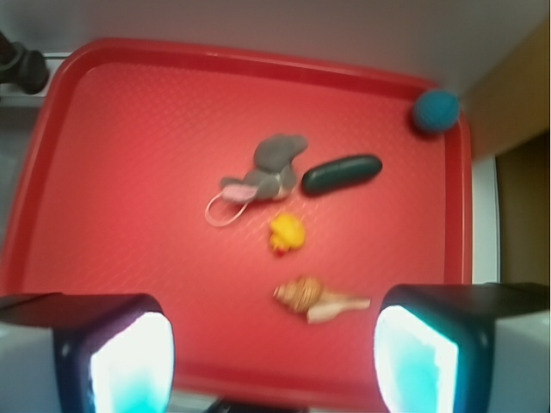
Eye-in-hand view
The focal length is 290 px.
### If paper is unrolled rightward across the image from beyond both, which of the blue ball or the grey plush mouse vanishes under it first?
(a) the grey plush mouse
(b) the blue ball
(a)

### An arrow drawn on the photo from the grey plush mouse to the blue ball points which way horizontally, left or right?
(a) right
(b) left
(a)

### If you cropped rows off the bottom of the photo one at a time, which of the grey plush mouse or the blue ball would disappear first?
(a) the blue ball
(b) the grey plush mouse
(b)

### Suppose the arm on whichever side of the frame is closer handles the red tray at (146,120). Is that the right-side arm?
(a) yes
(b) no
(b)

